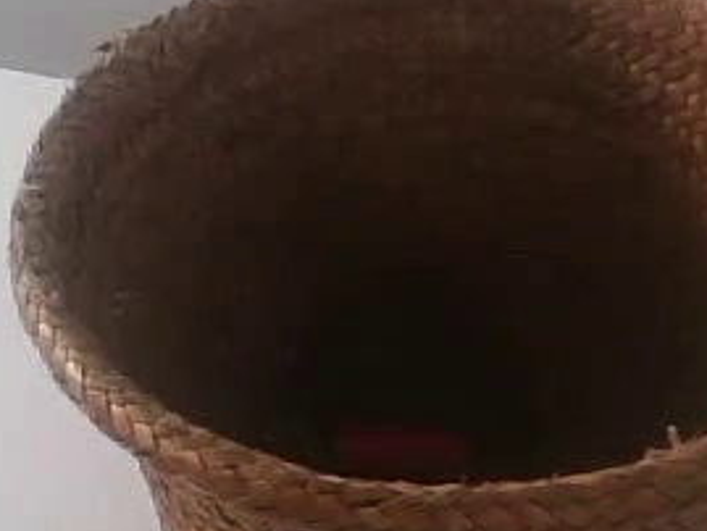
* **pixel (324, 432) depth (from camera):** 0.553 m
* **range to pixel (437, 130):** 0.491 m
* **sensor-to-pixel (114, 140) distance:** 0.409 m
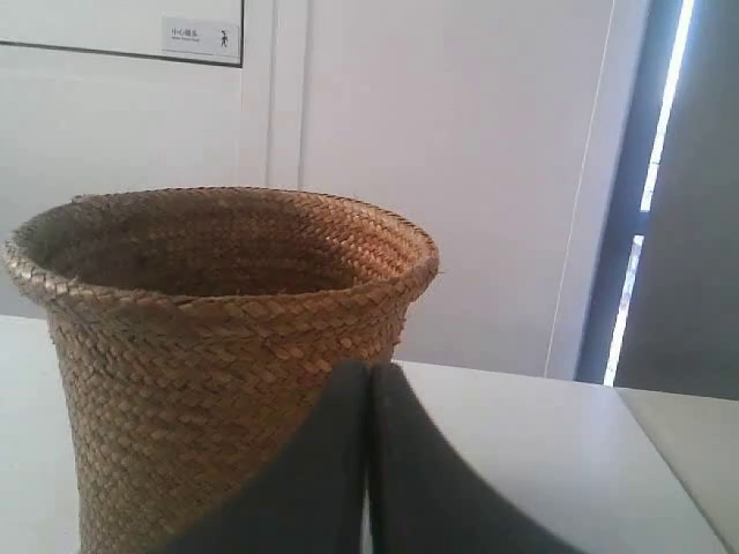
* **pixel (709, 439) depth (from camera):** 0.587 m
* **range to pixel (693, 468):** 0.536 m
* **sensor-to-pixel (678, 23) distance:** 0.811 m
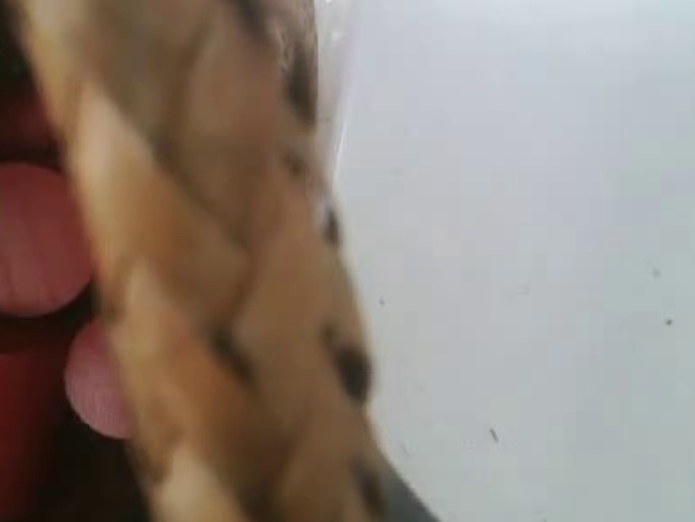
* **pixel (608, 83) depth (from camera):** 0.330 m
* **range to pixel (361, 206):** 0.322 m
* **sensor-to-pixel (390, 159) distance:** 0.323 m
